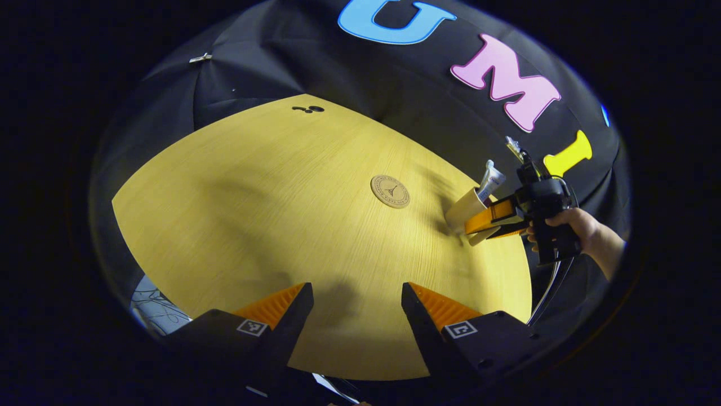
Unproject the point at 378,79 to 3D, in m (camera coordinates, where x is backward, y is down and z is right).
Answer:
(-0.421, -0.446, 0.055)

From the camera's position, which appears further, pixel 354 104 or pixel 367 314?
pixel 354 104

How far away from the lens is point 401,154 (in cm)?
47.0

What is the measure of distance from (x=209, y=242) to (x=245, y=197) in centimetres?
8.8

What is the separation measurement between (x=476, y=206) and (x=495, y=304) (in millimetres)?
255

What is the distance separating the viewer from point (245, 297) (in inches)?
5.43

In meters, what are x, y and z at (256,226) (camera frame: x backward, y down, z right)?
(-0.196, 0.027, -0.128)

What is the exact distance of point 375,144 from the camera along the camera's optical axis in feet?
1.46

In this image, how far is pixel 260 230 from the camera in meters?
0.20

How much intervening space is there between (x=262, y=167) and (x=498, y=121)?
656 mm

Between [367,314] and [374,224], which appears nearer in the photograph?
[367,314]

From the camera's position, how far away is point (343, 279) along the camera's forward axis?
200 mm

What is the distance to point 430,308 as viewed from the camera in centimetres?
9.8

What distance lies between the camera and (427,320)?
0.09 metres

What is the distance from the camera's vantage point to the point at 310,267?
194 mm

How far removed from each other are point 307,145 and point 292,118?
0.14 meters

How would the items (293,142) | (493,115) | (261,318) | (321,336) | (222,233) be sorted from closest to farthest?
(261,318), (321,336), (222,233), (293,142), (493,115)

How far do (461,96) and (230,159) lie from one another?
1.989 feet

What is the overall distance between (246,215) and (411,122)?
56.1 cm

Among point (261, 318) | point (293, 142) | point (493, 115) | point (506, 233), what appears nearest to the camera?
point (261, 318)

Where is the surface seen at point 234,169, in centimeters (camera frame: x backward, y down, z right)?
(-22.9, -6.8, -19.8)

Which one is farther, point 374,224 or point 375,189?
point 375,189

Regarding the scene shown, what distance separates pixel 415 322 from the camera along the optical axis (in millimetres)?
98
